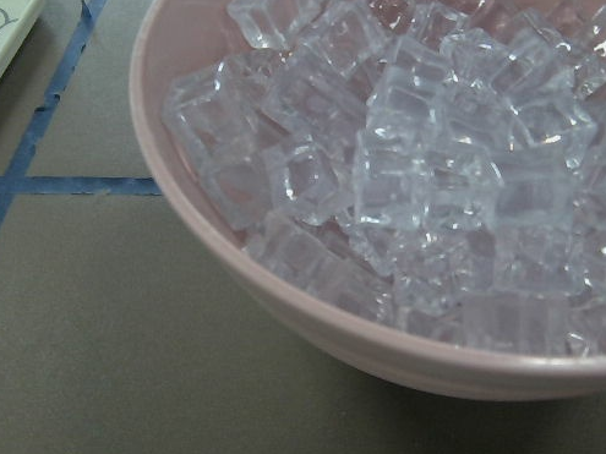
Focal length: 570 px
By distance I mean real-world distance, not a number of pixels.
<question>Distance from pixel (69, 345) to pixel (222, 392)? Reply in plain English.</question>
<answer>Approximately 6.1 cm.</answer>
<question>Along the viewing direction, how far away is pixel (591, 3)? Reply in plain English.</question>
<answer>Looks like 21.7 cm.</answer>
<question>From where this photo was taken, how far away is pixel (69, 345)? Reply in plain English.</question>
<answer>About 21.7 cm from the camera.</answer>
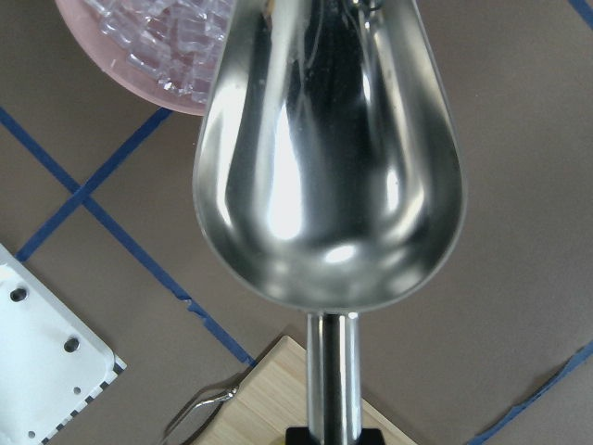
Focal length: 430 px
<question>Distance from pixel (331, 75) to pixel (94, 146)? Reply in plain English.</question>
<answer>Approximately 30.8 cm.</answer>
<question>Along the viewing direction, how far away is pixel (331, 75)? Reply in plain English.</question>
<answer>Looks like 9.9 cm.</answer>
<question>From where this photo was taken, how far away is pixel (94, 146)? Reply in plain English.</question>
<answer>About 35.2 cm from the camera.</answer>
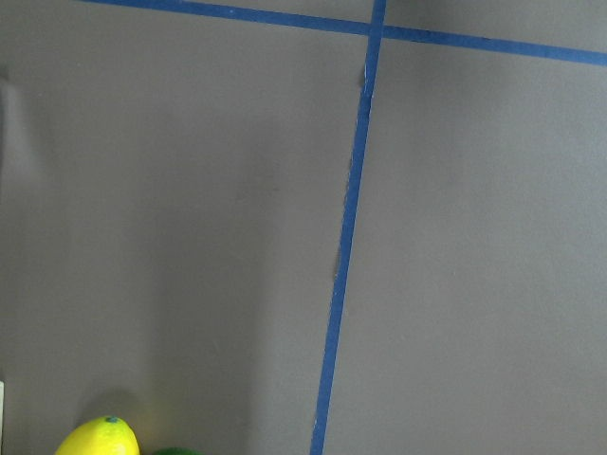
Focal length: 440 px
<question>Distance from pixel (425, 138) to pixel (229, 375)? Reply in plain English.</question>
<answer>Approximately 25.1 cm.</answer>
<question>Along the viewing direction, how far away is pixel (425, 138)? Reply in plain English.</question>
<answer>Looks like 35.5 cm.</answer>
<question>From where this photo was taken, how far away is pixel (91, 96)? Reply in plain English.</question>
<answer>About 36.2 cm from the camera.</answer>
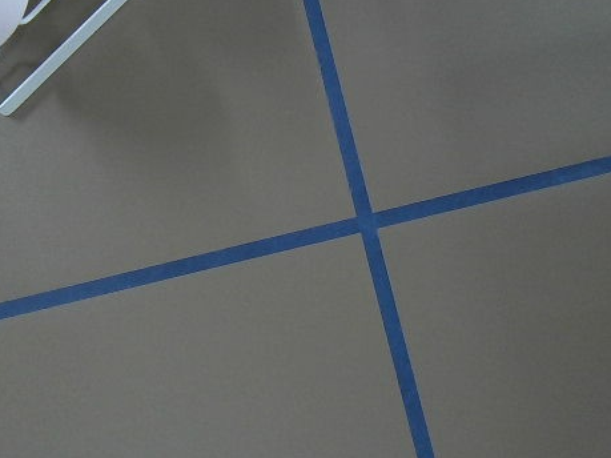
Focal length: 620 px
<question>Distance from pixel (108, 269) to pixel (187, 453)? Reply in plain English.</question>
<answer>Approximately 11.9 cm.</answer>
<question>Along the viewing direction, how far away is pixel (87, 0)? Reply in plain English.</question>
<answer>Looks like 38.5 cm.</answer>
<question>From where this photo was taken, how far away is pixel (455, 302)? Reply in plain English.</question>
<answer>About 37.0 cm from the camera.</answer>
